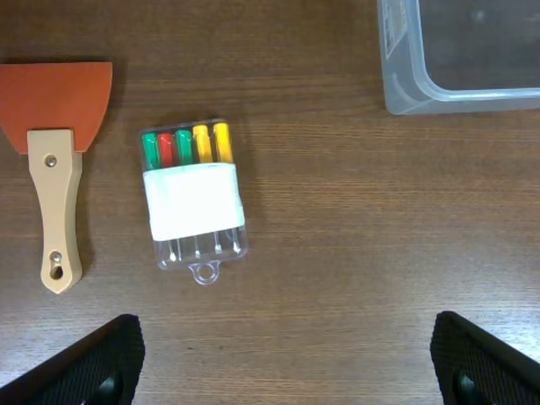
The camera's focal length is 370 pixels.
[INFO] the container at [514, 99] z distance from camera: 23 cm
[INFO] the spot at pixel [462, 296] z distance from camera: 31 cm
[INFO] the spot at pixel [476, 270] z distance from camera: 31 cm
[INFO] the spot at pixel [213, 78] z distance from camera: 31 cm
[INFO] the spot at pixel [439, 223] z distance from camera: 31 cm
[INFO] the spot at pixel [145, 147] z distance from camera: 29 cm
